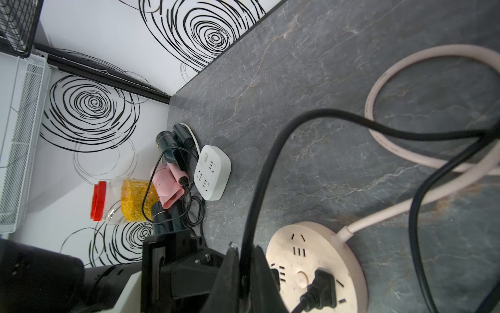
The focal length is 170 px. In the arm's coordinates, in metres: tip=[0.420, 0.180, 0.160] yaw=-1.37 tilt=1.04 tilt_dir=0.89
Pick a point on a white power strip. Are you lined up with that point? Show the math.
White power strip: pixel (212, 172)
Where the gripper would land if lowered vertically: (339, 233)
Error right in the picture ≈ -0.232 m
Error up in the picture ≈ 0.090 m
Picture right, in the arm's axes = (cos(yaw), sin(yaw)) = (cos(-1.37), sin(-1.37)) = (0.199, -0.980)
Picture up, in the arm's axes = (-sin(yaw), cos(yaw)) = (0.980, 0.199)
Move = error right · picture right + error up · picture up = -0.232 · (0.199, -0.980) + 0.090 · (0.980, 0.199) = (0.042, 0.245) m
Goal = tip + move = (0.420, 0.180) + (0.042, 0.245) = (0.462, 0.425) m
Length of the move = √(0.042² + 0.245²) = 0.249 m
Lined up (within 0.02 m)? 0.249 ≥ 0.02, so no
